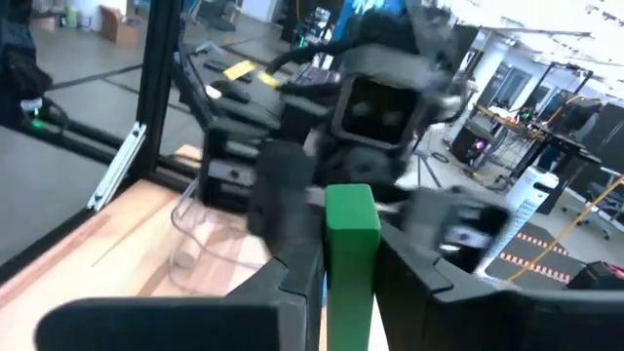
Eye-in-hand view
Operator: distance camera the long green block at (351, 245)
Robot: Around 87 millimetres.
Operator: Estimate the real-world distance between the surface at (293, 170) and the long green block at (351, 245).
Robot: Around 84 millimetres.
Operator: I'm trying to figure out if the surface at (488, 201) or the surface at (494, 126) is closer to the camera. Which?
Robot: The surface at (488, 201).
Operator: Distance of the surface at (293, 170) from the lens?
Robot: Around 165 millimetres.
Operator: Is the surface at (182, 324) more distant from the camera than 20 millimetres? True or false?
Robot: True.
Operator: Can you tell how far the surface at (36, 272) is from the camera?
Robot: Around 366 millimetres.
